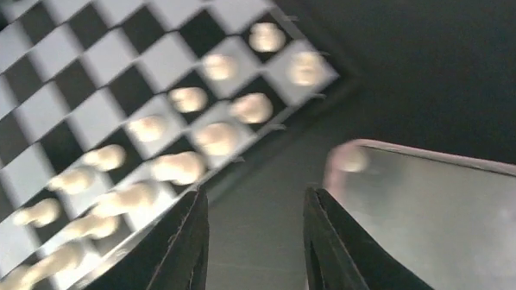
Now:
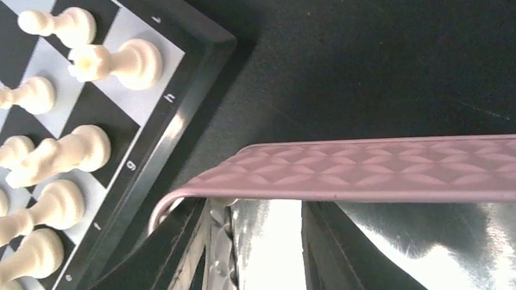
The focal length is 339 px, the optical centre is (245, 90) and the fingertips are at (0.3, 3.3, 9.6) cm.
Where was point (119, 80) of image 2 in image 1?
[286, 76]
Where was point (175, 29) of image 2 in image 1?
[334, 61]
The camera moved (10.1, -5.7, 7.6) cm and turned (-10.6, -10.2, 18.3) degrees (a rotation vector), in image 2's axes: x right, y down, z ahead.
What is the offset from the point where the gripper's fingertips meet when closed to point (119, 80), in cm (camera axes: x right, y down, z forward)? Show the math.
Same point in image 1: (286, 76)
Lens distortion: small
Without the rotation = (286, 76) rotated by (10.6, 10.2, -18.3) degrees = (333, -12)
Disparity in x = 333 − 119 = 214 px
Pixels from centre = 333 − 245 = 88 px
Depth = (focal length × move right − pixels from centre × move ahead) ÷ disparity = (339 × 10.1 − 88 × 7.6) ÷ 214 = (3423.9 − 668.8) ÷ 214 = 2755.1 ÷ 214 = 12.9 cm
Right of the camera = (x − centre x) × depth ÷ focal length = (119 − 245) × 12.9 ÷ 339 = -4.8 cm
Down from the camera = (y − centre y) × depth ÷ focal length = (80 − 90) × 12.9 ÷ 339 = -0.4 cm
From the fingertips = (right, down, depth) − fingertips = (-4.8, -0.4, 12.9) − (0.3, 3.3, 9.6) = (-5.1, -3.7, 3.3) cm
Would the fingertips close on that exact spot? no
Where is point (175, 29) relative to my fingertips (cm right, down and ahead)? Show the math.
Same point in image 1: (334, 61)
Lens distortion: small
Without the rotation = (334, 61) rotated by (10.6, 10.2, -18.3) degrees = (381, -47)
Disparity in x = 381 − 175 = 206 px
Pixels from centre = 381 − 245 = 136 px
Depth = (focal length × move right − pixels from centre × move ahead) ÷ disparity = (339 × 10.1 − 136 × 7.6) ÷ 206 = (3423.9 − 1033.6) ÷ 206 = 2390.3 ÷ 206 = 11.6 cm
Right of the camera = (x − centre x) × depth ÷ focal length = (175 − 245) × 11.6 ÷ 339 = -2.4 cm
Down from the camera = (y − centre y) × depth ÷ focal length = (29 − 90) × 11.6 ÷ 339 = -2.1 cm
From the fingertips = (right, down, depth) − fingertips = (-2.4, -2.1, 11.6) − (0.3, 3.3, 9.6) = (-2.7, -5.4, 2.0) cm
Would the fingertips close on that exact spot? no
